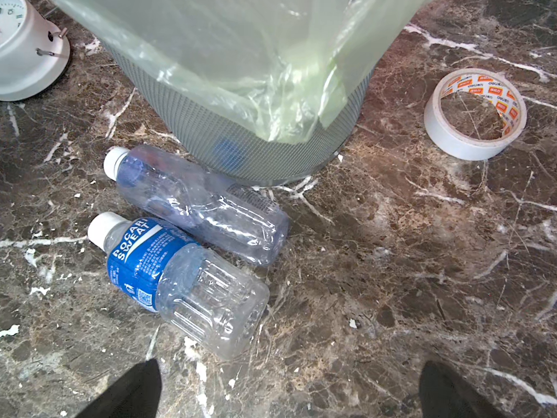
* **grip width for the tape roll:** 9.7 cm.
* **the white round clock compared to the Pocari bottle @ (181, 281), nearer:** The Pocari bottle.
